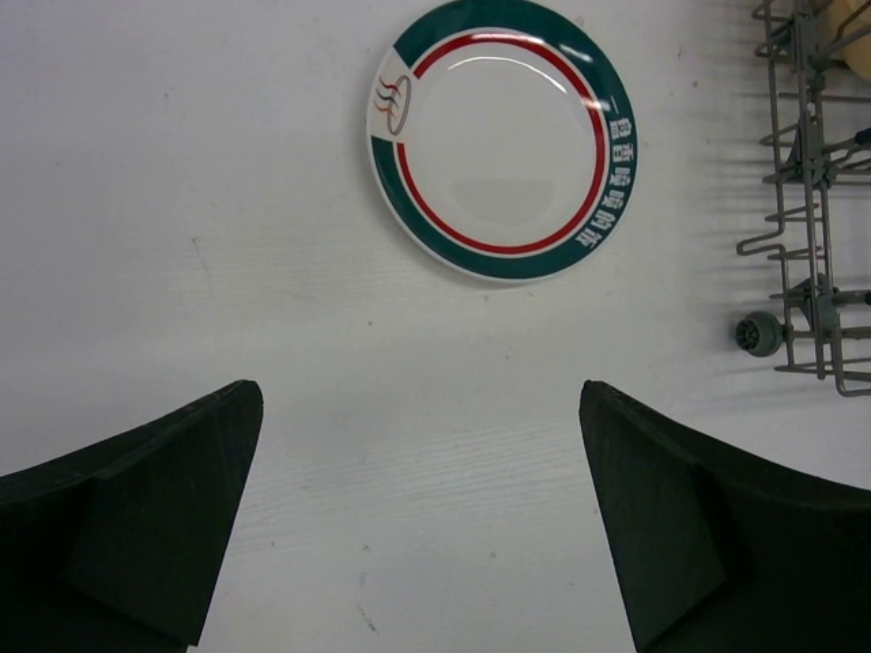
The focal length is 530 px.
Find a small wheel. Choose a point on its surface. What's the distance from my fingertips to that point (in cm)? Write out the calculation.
Where the fingertips would meet: at (418, 392), depth: about 14.9 cm
Small wheel: at (756, 333), depth: about 40.4 cm
Forward = object depth - fingertip depth = 40.4 - 14.9 = 25.5 cm
Right of the fingertips: about 24.9 cm
Down from the fingertips: about -1.6 cm
Distance = sqrt(forward^2 + right^2 + down^2) = sqrt(25.5^2 + 24.9^2 + (-1.6)^2) = 35.7 cm
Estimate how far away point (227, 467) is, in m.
0.128
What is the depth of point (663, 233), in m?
0.415
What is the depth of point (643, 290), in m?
0.411
